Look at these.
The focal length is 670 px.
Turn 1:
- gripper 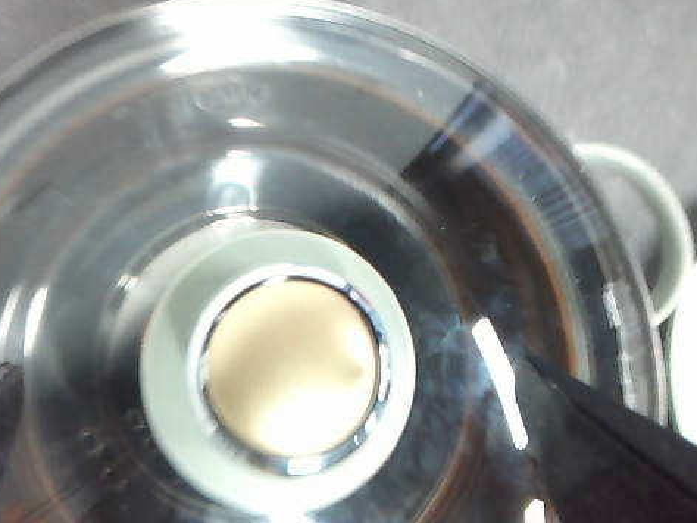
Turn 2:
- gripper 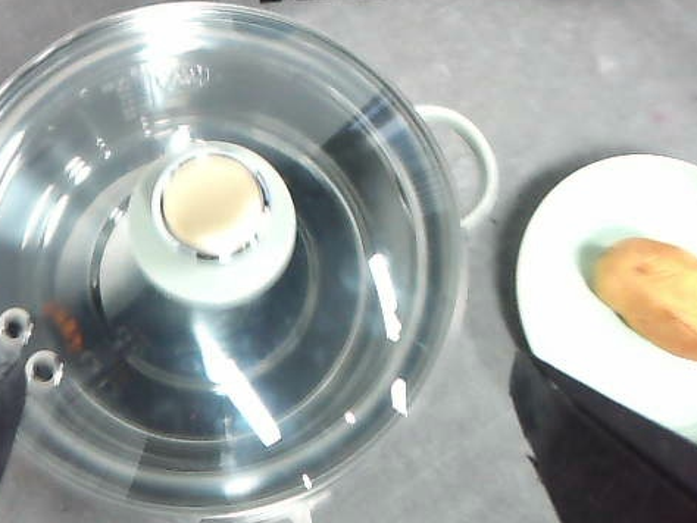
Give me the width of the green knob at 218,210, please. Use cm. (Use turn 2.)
It's about 7.1 cm across.

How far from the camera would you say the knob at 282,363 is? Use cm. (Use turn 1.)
Estimated at 14.8 cm.

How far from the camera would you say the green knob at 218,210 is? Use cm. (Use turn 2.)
Its depth is about 25.7 cm.

